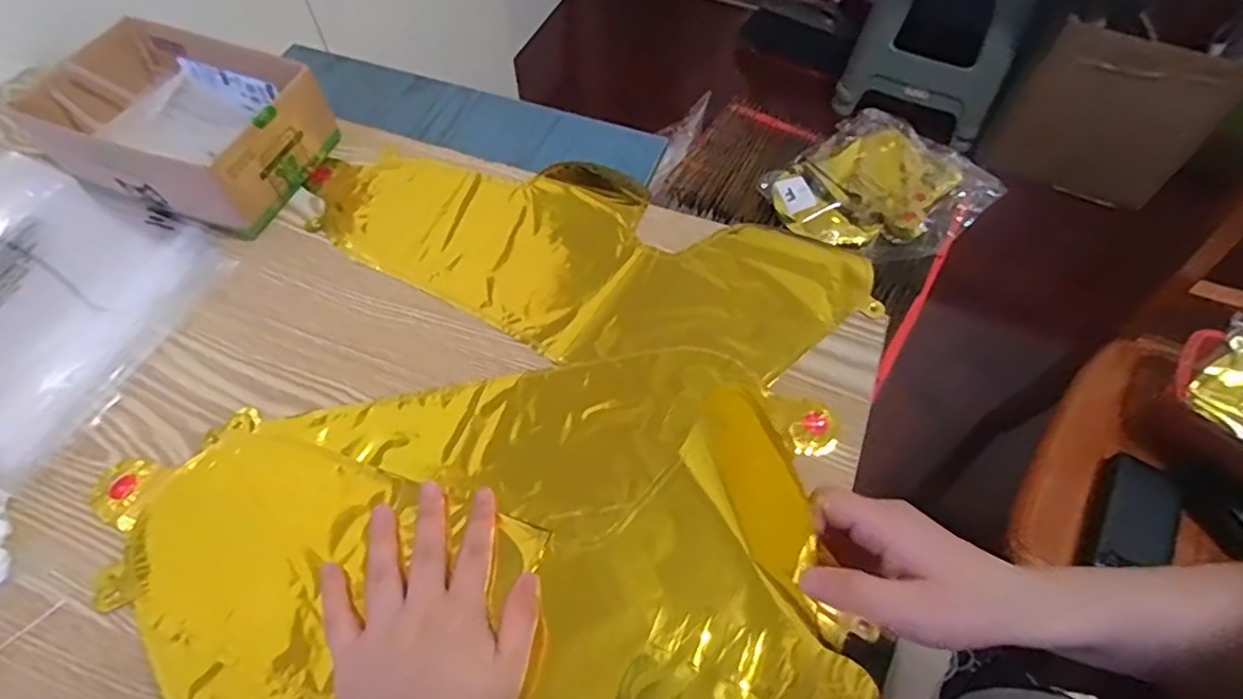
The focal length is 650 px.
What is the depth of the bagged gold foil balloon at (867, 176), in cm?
79.9
